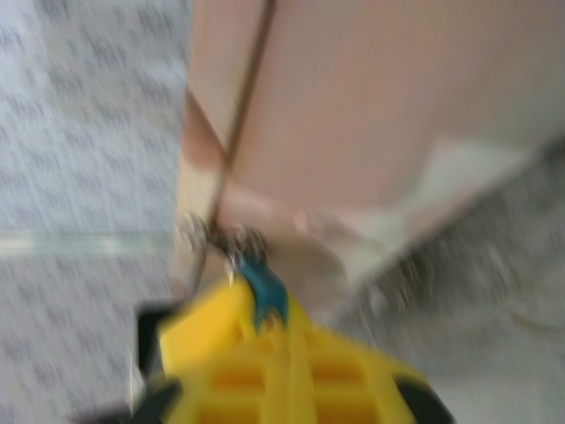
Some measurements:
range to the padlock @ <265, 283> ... 10.3 cm.
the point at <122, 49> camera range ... 47.3 cm.
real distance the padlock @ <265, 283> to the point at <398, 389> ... 5.1 cm.
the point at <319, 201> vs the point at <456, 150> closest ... The point at <456, 150>.
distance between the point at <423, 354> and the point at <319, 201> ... 14.3 cm.
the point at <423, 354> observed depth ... 20.6 cm.
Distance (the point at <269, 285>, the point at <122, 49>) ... 49.6 cm.
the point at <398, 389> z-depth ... 6.0 cm.
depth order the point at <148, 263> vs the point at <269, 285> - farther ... The point at <148, 263>.
